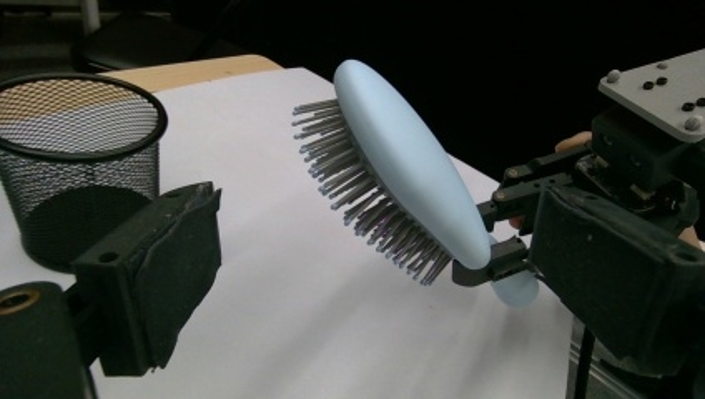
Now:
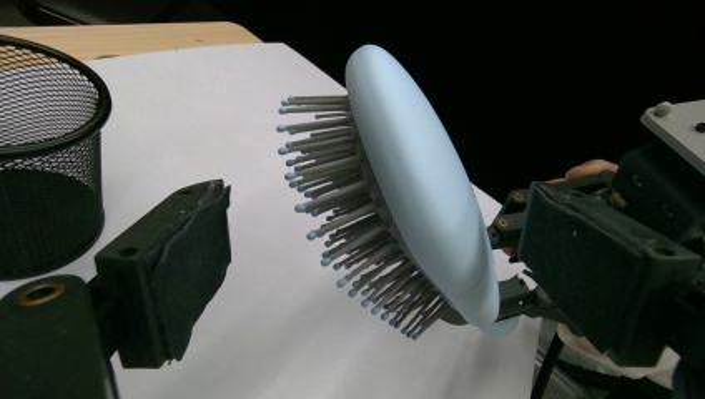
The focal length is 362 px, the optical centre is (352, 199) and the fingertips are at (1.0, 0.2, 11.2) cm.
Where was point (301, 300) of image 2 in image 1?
[336, 285]
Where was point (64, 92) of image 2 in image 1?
[128, 114]
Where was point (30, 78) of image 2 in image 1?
[102, 106]
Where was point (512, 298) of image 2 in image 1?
[511, 255]
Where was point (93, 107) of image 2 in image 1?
[153, 123]
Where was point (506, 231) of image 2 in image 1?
[503, 202]
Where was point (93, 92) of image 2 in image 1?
[153, 111]
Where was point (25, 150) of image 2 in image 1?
[98, 156]
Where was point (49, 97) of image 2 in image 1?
[116, 120]
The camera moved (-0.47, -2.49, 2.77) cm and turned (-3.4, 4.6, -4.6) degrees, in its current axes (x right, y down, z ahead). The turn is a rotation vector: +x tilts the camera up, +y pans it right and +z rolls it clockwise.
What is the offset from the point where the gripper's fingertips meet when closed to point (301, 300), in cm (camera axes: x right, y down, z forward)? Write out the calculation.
In image 1: (336, 285)
Lens distortion: small
With the camera's turn undone = (336, 285) rotated by (3.4, -4.6, 4.6) degrees = (301, 260)
Parallax in y = 260 - 300 = -40 px
Pixels from centre = 260 - 199 = 61 px
Depth = (focal length * move down - pixels from centre * move ahead) / parallax = (362 * (-2.49) - 61 * 2.77) / (-40) = (-901.38 - 168.97) / (-40) = -1070.35 / (-40) = 26.8 cm
Right of the camera = (x - centre x) * depth / focal length = (301 - 352) * 26.8 / 362 = -3.8 cm
Down from the camera = (y - centre y) * depth / focal length = (300 - 199) * 26.8 / 362 = 7.5 cm
Offset = (right, down, depth) - fingertips = (-3.8, 7.5, 26.8) - (1.0, 0.2, 11.2) = (-4.8, 7.3, 15.6) cm
Between the fingers? no
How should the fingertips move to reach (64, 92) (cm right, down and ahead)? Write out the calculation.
In image 1: (128, 114)
Lens distortion: small
With the camera's turn undone = (128, 114) rotated by (3.4, -4.6, 4.6) degrees = (90, 65)
Parallax in y = 65 - 92 = -27 px
Pixels from centre = 65 - 199 = -134 px
Depth = (focal length * move down - pixels from centre * move ahead) / parallax = (362 * (-2.49) - (-134) * 2.77) / (-27) = (-901.38 - (-371.18)) / (-27) = -530.2 / (-27) = 19.6 cm
Right of the camera ~ -15.8 cm
Down from the camera ~ -5.9 cm
Offset = (right, down, depth) - fingertips = (-15.8, -5.9, 19.6) - (1.0, 0.2, 11.2) = (-16.8, -6.1, 8.4) cm
Between the fingers? no
